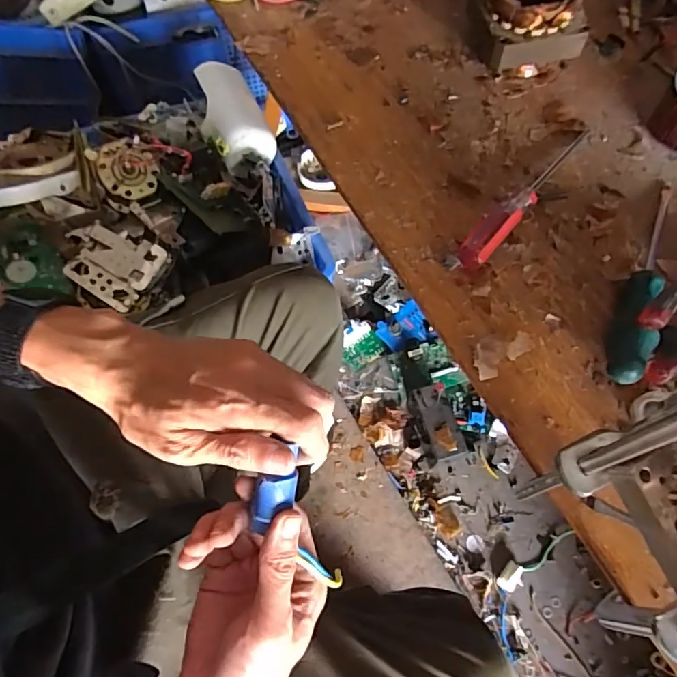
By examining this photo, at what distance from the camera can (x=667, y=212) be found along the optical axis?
15.36 inches

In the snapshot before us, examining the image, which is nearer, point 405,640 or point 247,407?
point 247,407

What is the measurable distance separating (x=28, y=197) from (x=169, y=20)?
2.302 ft

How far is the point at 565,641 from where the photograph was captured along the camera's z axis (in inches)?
34.82

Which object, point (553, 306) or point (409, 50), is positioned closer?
point (553, 306)

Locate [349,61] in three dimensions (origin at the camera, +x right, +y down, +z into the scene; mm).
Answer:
(11, -248, 476)

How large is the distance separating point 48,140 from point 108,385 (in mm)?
734

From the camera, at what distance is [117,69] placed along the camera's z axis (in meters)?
1.152

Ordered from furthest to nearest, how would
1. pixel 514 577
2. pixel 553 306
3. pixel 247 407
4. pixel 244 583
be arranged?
pixel 514 577, pixel 553 306, pixel 244 583, pixel 247 407

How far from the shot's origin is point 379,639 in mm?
418

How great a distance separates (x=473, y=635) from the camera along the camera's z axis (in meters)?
0.435

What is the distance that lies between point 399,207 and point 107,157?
1.769 ft

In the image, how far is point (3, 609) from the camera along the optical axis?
1.053ft

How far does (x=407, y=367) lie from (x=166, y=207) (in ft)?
1.905

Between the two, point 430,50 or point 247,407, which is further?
point 430,50

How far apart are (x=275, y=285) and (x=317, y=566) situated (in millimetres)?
340

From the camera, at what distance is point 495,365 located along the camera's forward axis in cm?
34.0

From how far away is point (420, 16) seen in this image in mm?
499

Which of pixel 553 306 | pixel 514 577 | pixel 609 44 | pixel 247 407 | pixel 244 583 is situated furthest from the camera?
pixel 514 577

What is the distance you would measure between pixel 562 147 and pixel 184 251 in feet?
1.773

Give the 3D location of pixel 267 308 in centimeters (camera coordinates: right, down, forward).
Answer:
(-7.8, -3.1, 56.7)

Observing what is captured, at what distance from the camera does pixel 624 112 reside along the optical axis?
435mm

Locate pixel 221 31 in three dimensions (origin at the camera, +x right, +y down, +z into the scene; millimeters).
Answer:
(-258, -676, 1191)
